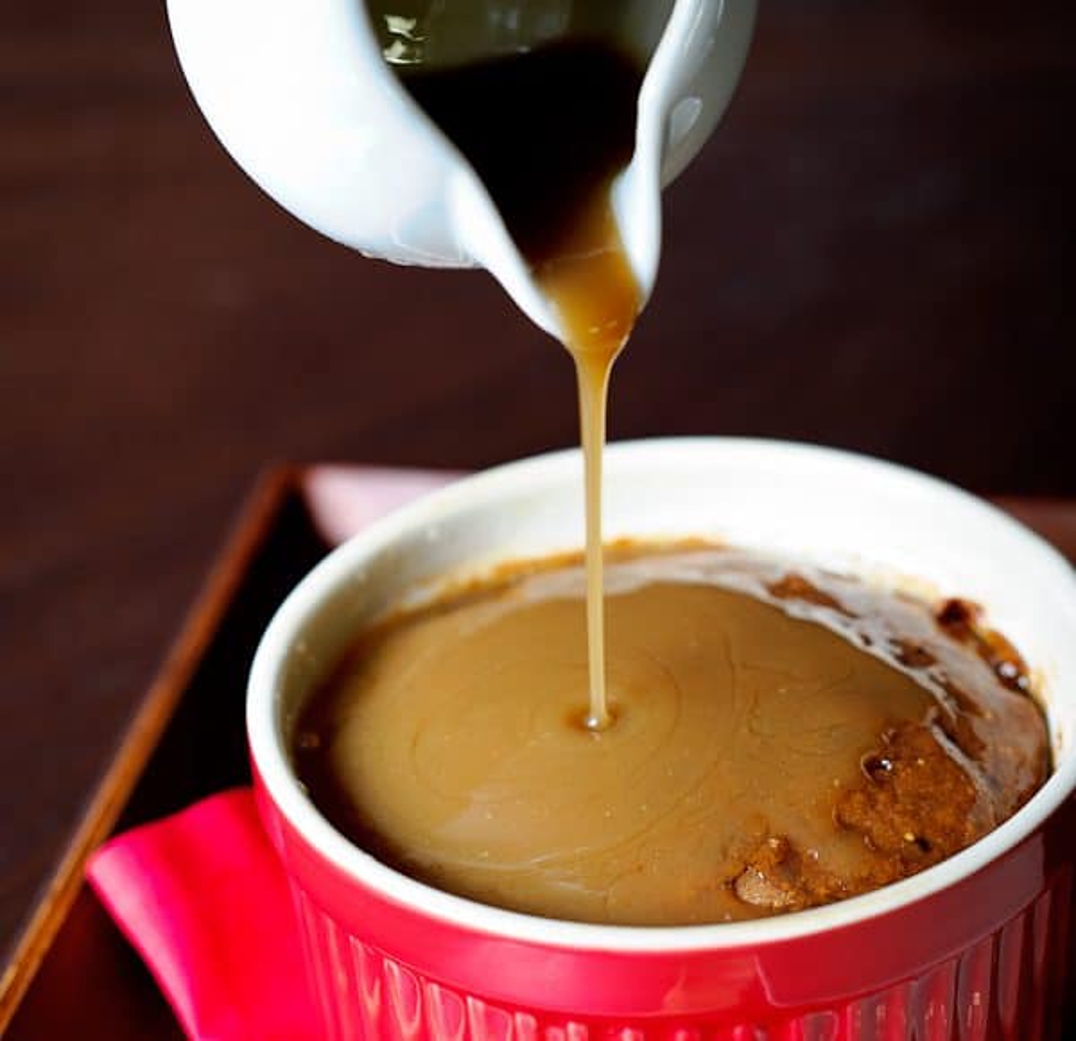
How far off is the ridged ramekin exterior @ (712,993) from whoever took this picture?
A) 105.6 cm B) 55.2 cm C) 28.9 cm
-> C) 28.9 cm
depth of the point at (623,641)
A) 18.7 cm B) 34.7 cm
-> B) 34.7 cm
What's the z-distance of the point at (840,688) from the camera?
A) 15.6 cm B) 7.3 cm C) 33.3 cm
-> C) 33.3 cm
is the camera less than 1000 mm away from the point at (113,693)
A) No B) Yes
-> B) Yes
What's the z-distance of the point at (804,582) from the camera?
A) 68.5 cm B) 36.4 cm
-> B) 36.4 cm
